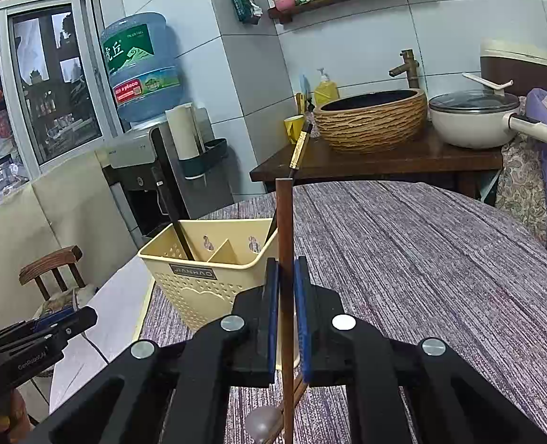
Which one's nearer, point <329, 70> or point <108, 304>?
Answer: Pretty sure it's point <108, 304>.
Which one's nearer, point <147, 131> or point <117, 131>?
Answer: Pretty sure it's point <147, 131>.
what depth is point <303, 68> at
(in centimetres)
Answer: It's 113.2cm away.
